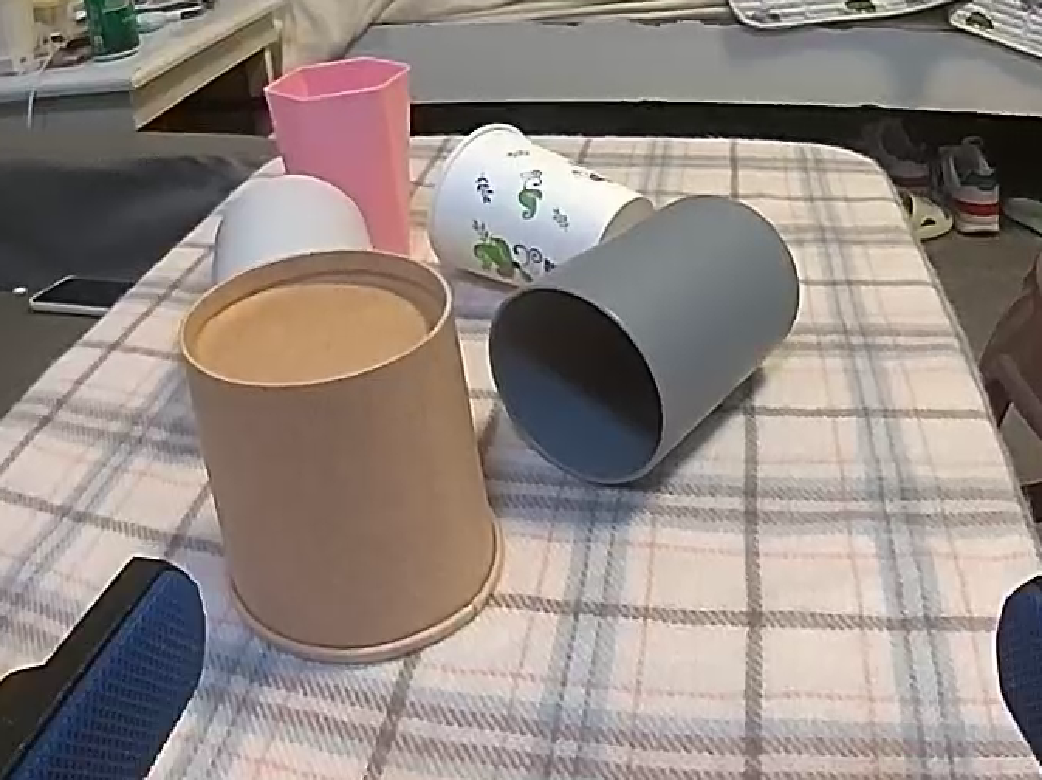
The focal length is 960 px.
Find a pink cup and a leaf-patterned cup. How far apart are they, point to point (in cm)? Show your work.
Pink cup: pixel (341, 146), depth ≈ 41.4 cm
Leaf-patterned cup: pixel (530, 205), depth ≈ 39.8 cm
Difference across the image ≈ 9.2 cm
Depth difference = 41.4 - 39.8 = 1.6 cm
Total distance = √(difference across the image² + depth difference²) = √(9.2² + 1.6²) = 9.3 cm
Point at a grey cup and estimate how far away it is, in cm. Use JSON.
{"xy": [646, 342], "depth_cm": 28.1}
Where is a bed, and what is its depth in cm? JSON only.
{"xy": [528, 61], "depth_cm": 151.4}
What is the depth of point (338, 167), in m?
0.42
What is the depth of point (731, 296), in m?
0.32
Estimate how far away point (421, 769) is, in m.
0.21
